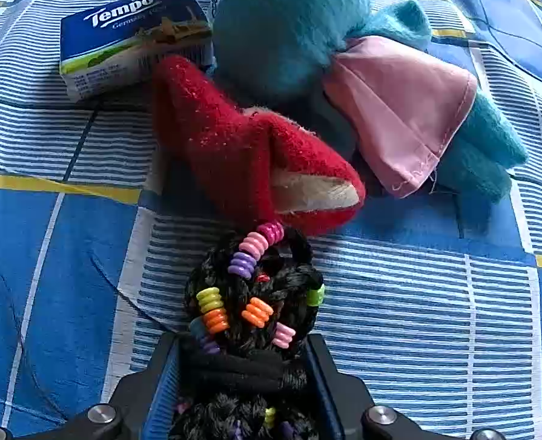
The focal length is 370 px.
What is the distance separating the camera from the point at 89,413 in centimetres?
6.8

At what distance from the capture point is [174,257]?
12.9 centimetres

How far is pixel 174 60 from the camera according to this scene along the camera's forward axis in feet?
0.422

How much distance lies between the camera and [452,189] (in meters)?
0.155

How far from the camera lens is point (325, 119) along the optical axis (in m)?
0.148

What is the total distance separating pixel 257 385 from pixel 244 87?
0.113 metres

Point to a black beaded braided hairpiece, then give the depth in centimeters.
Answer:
(249,343), 9.7 centimeters

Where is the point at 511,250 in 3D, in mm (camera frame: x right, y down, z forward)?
(113, 12, 147)

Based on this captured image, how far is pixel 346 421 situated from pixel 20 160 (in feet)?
0.540

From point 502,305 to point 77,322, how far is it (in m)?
0.169

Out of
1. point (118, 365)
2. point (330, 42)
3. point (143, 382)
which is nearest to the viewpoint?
point (143, 382)

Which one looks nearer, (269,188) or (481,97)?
(269,188)

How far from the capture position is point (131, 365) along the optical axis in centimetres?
11.0

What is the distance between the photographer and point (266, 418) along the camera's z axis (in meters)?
0.090

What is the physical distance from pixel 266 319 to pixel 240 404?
0.024 meters

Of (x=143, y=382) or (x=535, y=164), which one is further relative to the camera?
(x=535, y=164)

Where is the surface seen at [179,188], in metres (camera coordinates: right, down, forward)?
(-0.035, -0.012, 0.141)

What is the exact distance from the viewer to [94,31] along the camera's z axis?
0.147 meters
